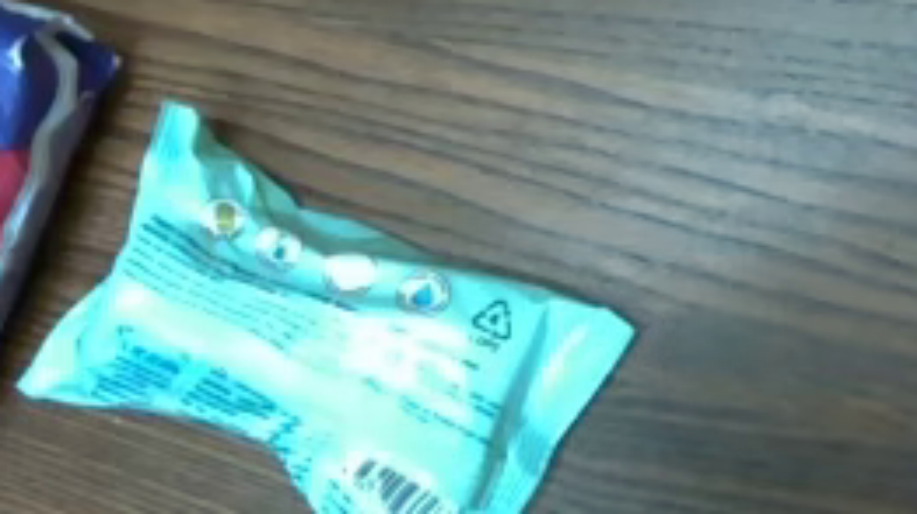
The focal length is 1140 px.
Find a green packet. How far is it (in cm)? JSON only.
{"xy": [278, 326], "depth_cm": 26.3}
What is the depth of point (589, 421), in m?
0.272
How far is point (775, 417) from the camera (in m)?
0.260
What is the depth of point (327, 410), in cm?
26.4
